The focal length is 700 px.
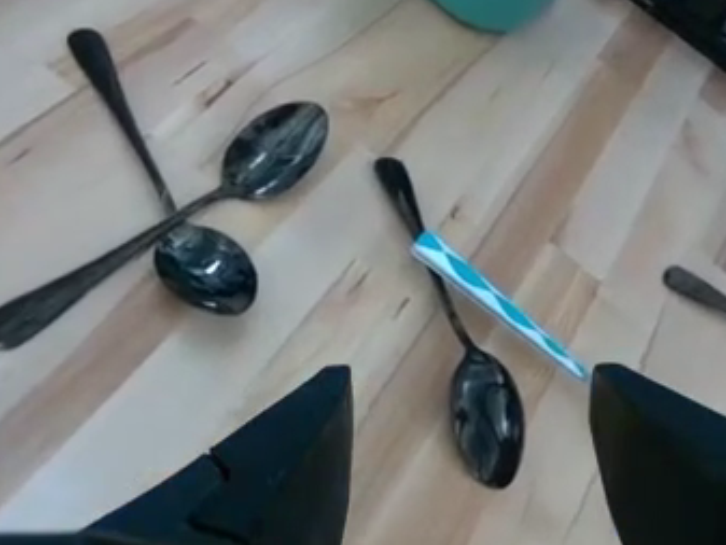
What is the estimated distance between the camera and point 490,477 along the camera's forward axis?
0.347 meters

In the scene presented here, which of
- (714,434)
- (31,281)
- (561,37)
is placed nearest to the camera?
(714,434)

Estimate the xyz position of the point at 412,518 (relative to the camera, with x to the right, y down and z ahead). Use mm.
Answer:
(24, 117, 332)

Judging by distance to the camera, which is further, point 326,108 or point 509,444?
point 326,108

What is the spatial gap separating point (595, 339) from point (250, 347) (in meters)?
0.206

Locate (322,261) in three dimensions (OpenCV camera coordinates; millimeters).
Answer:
(-22, -6, 383)

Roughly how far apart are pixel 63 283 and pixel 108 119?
3.95 inches

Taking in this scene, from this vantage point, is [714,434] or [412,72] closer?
[714,434]

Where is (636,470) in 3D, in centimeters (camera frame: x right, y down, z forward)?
(3.5, 2.5, 8.7)

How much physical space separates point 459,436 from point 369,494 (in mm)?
55

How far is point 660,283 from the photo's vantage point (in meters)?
0.451

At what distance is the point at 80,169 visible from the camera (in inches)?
14.45

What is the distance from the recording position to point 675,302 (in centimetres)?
44.6

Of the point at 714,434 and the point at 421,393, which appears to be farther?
the point at 421,393

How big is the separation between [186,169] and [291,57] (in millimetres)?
113

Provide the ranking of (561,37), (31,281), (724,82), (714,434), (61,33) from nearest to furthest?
1. (714,434)
2. (31,281)
3. (61,33)
4. (561,37)
5. (724,82)

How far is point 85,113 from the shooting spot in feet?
1.256

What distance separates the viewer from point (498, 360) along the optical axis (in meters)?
0.386

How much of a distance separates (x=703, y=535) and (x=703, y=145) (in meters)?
0.532

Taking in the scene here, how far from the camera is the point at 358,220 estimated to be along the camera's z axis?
0.403 meters

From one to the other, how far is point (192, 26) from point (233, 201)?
0.127 m

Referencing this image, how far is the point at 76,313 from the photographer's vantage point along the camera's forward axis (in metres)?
0.332

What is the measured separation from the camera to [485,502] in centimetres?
34.5
